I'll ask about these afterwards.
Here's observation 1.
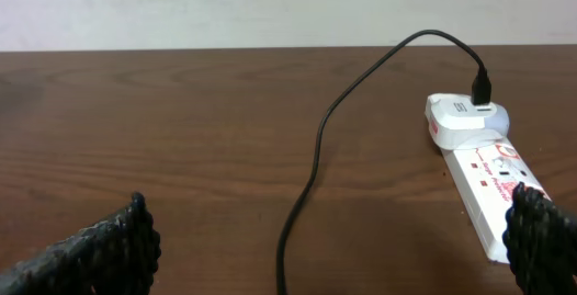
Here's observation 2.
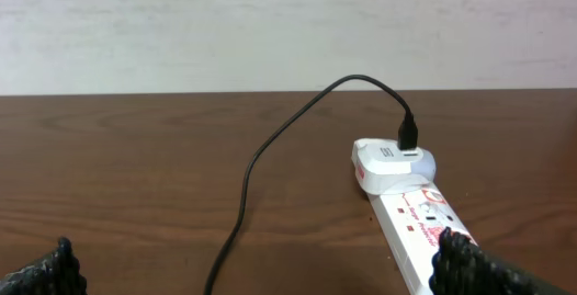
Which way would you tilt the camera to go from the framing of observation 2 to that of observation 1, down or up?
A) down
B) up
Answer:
A) down
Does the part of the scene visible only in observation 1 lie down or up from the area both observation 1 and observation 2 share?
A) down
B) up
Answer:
A) down
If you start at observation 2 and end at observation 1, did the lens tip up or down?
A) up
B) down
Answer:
B) down
